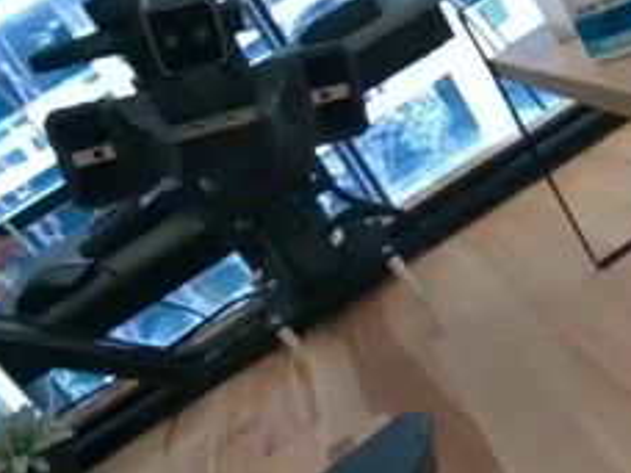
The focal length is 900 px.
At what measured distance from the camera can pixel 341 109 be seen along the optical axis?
62.9 centimetres

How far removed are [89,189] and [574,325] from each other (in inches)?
11.95

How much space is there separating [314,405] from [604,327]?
224 millimetres

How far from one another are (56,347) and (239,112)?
0.27m

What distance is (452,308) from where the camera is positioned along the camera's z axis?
630mm

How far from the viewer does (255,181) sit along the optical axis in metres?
0.74

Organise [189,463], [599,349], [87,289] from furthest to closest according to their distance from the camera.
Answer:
[87,289]
[189,463]
[599,349]

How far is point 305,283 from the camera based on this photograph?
766 mm

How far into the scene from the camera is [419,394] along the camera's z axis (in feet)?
1.79

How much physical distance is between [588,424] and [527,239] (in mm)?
261

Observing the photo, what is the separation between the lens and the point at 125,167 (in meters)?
0.59

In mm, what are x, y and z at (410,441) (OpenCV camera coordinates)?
(10, 21, 93)

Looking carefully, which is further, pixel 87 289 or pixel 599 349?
pixel 87 289

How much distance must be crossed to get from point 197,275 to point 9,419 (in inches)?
18.16

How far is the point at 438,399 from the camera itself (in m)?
0.53

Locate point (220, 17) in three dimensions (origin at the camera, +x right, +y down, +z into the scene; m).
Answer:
(-0.057, -0.141, 0.620)

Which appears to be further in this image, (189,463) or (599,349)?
(189,463)

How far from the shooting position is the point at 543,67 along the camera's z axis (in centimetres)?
42.0

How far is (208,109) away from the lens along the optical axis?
0.61 m

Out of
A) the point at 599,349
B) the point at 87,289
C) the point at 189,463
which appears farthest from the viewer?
the point at 87,289

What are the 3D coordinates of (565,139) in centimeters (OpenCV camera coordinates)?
(22.0, -8.6, 77.0)

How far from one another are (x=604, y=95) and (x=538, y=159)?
16.74 inches
